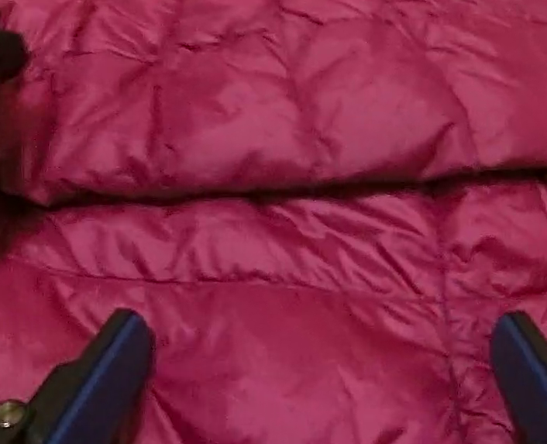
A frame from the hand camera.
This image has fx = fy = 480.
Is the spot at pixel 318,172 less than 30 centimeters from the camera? Yes.
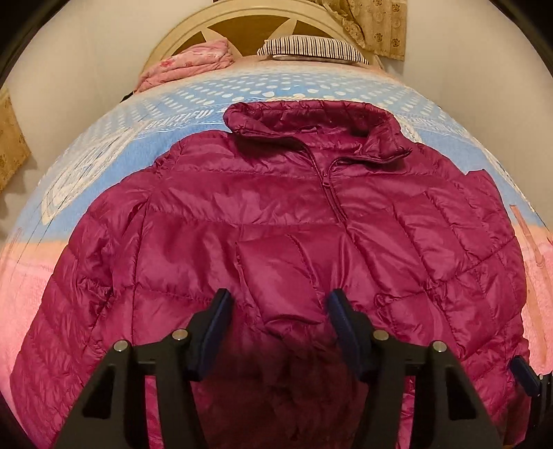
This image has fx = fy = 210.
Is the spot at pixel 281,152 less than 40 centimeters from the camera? Yes.
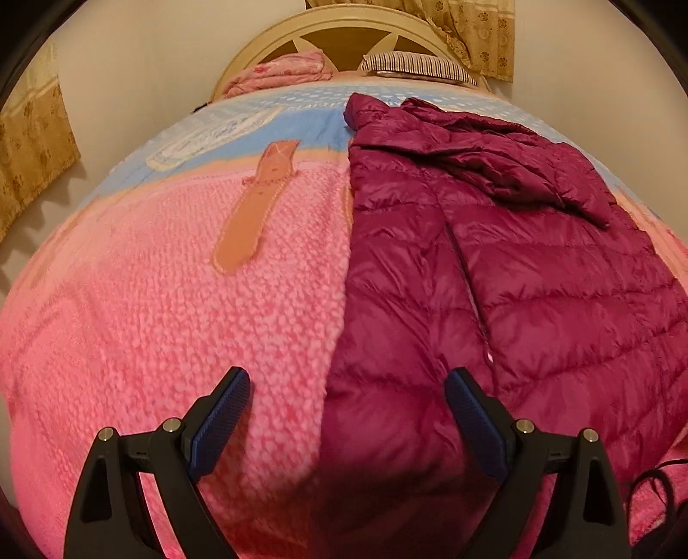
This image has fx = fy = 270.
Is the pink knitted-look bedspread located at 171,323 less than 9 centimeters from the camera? No.
